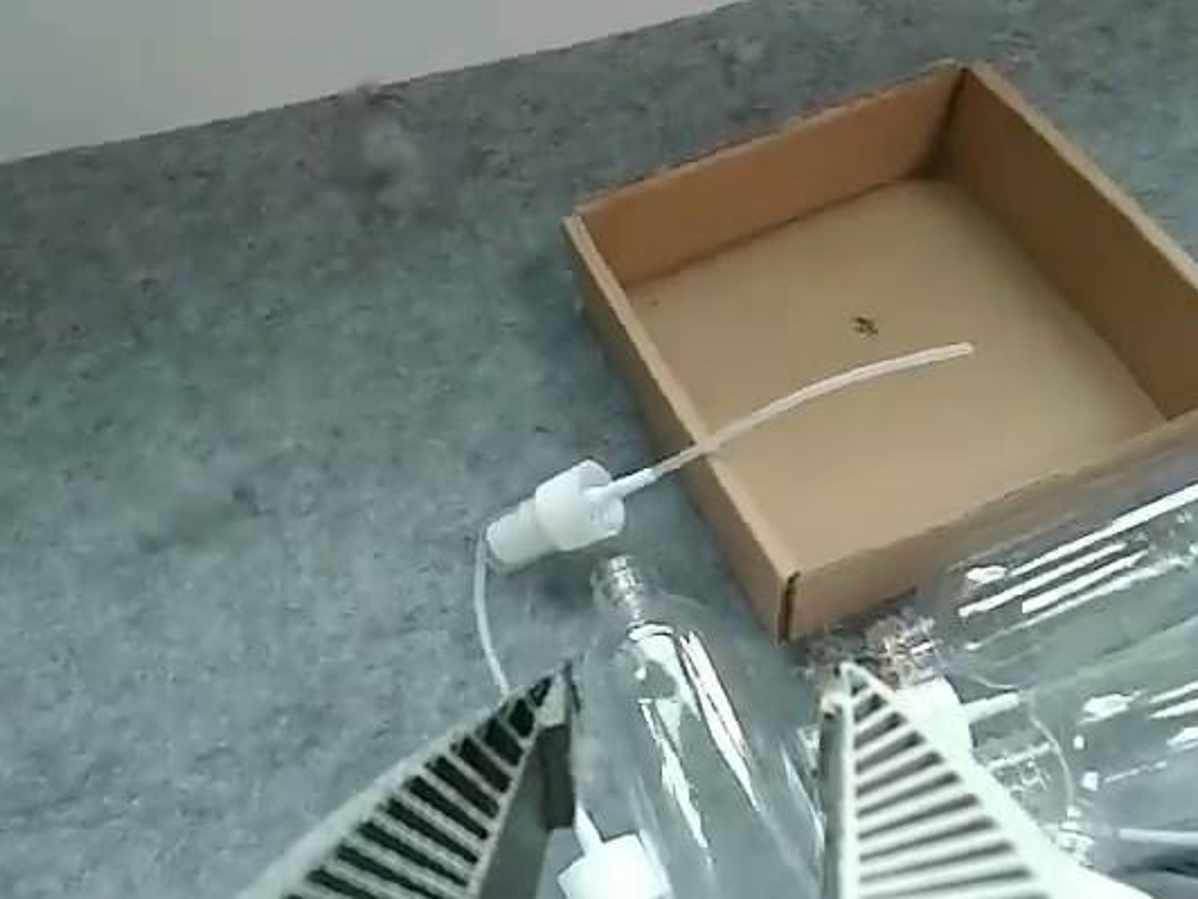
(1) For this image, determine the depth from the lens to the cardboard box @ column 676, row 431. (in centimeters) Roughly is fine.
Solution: The depth is 29 cm.
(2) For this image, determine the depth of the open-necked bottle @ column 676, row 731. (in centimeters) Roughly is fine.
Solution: The depth is 28 cm.
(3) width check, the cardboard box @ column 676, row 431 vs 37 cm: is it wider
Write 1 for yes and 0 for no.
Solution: 0
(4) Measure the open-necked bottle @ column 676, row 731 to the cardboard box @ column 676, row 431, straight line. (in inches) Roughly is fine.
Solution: Around 3 in.
